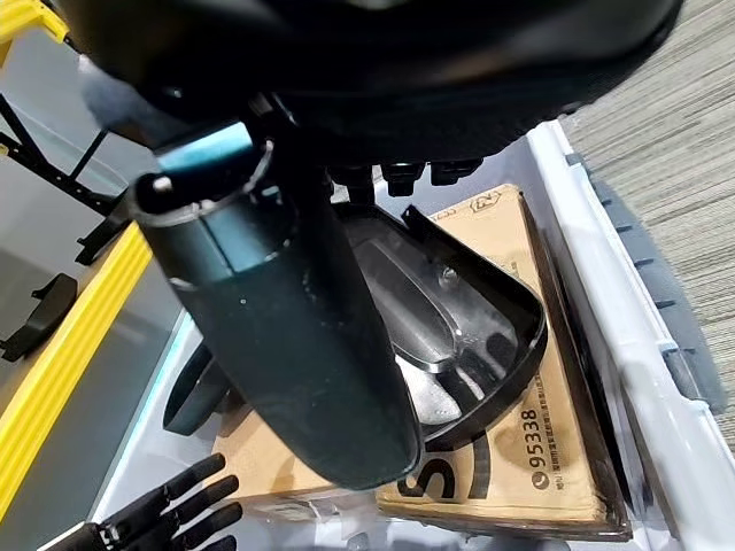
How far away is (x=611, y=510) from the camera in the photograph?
0.189m

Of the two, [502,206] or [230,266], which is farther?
[502,206]

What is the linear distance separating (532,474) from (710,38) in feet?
4.083

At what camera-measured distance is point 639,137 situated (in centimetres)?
83.3

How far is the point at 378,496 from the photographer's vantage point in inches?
9.66

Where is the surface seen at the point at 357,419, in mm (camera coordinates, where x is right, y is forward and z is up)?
(-2, 79, -31)

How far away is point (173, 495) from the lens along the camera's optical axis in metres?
0.299

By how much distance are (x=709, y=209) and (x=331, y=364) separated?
2.874ft

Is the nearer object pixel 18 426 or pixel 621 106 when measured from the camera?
pixel 18 426

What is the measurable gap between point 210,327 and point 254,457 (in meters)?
0.394

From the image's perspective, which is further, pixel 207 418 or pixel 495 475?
pixel 207 418

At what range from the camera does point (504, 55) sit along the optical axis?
1.83 inches

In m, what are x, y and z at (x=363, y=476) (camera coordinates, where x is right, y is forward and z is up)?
(-0.001, 0.092, -0.051)

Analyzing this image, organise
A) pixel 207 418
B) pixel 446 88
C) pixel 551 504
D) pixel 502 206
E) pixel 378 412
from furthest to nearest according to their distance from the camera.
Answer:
pixel 207 418 > pixel 502 206 > pixel 551 504 > pixel 378 412 > pixel 446 88

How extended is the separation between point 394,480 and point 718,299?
2.384 feet

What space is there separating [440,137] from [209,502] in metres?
0.380

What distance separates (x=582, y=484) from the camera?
0.600 ft

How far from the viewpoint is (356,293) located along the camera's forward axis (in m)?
0.072

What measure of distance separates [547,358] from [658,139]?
2.869ft

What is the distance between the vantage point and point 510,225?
313mm

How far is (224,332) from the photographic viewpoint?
6.2 cm

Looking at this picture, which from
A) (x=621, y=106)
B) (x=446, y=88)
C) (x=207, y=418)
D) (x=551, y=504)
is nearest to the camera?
(x=446, y=88)

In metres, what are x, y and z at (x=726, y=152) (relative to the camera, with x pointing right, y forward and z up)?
(0.710, 0.677, 0.261)
